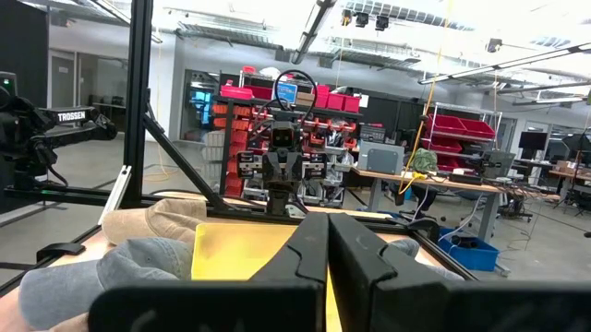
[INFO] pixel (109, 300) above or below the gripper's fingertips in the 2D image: below
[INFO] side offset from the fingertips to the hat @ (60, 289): 28.4 cm left
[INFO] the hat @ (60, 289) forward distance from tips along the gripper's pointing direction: 17.4 cm
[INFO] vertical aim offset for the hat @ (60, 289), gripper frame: 19.6 cm down
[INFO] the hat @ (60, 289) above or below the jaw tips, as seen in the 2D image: below
